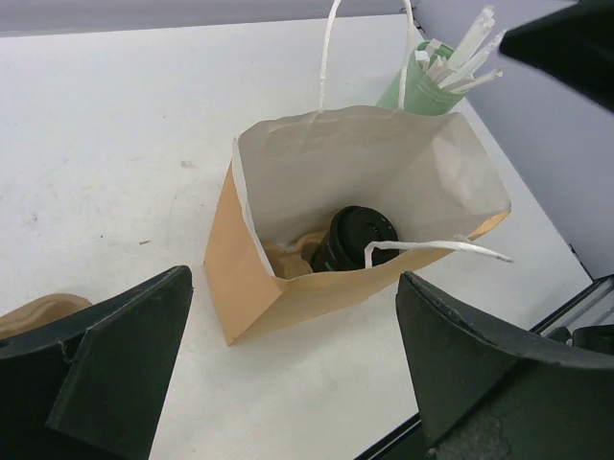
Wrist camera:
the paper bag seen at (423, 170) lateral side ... right
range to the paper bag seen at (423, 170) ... 38.6 cm
